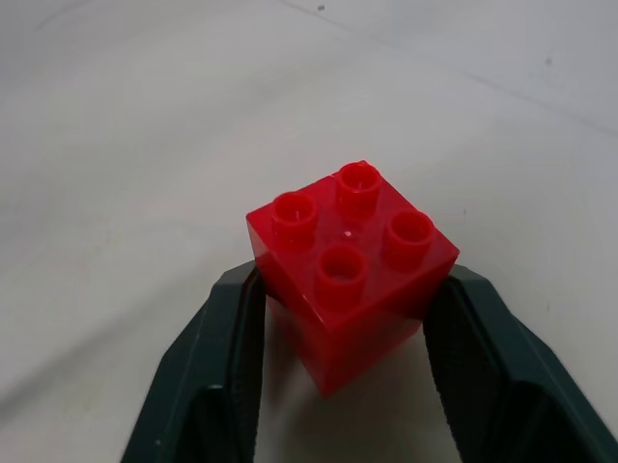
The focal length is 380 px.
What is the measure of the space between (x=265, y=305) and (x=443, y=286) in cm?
4.1

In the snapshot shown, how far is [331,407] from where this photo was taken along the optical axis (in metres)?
0.09

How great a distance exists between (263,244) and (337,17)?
0.613 ft

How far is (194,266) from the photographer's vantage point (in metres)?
0.12

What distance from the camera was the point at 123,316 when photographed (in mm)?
109

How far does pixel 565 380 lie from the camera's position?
61 mm

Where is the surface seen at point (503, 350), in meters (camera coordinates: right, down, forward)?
(0.033, 0.020, 0.063)

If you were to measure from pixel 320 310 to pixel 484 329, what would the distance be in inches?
1.13

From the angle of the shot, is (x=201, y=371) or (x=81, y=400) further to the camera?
(x=81, y=400)

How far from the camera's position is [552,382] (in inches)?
2.37

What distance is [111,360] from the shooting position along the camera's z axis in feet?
0.34

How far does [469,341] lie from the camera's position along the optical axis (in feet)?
0.23

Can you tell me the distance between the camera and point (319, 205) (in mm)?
87

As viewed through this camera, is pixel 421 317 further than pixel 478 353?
Yes

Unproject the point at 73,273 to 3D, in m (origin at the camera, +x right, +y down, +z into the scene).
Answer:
(-0.070, 0.014, 0.117)

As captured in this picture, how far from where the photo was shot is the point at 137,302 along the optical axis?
0.366 feet

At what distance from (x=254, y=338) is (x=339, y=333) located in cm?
2.1

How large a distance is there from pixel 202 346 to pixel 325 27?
0.20 m

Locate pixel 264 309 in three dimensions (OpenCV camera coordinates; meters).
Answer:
(-0.009, 0.019, 0.092)
